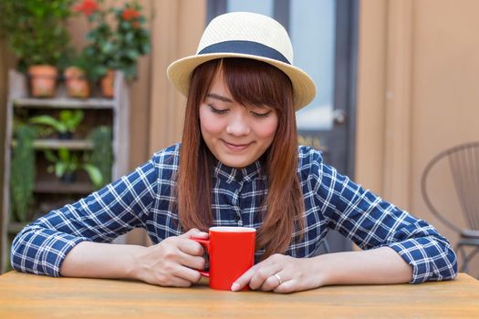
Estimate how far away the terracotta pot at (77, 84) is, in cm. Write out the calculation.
Edge pixels: (77, 67), (77, 97)
Physical span ~ 16.8 cm
Span in pixels = 97 - 67 = 30 px
Focal length ~ 710 px
Depth = focal length * physical span / span in pixels = 710 * 16.8 / 30 = 397.6 cm
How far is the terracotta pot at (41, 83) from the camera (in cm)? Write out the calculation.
Edge pixels: (43, 64), (43, 97)
Physical span ~ 17.6 cm
Span in pixels = 97 - 64 = 33 px
Depth = focal length * physical span / span in pixels = 710 * 17.6 / 33 = 378.7 cm
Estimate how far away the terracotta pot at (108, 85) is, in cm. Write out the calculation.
Edge pixels: (109, 69), (107, 97)
Physical span ~ 15.6 cm
Span in pixels = sqrt((109 - 107)**2 + (97 - 69)**2) = 28 px
Depth = focal length * physical span / span in pixels = 710 * 15.6 / 28 = 395.6 cm
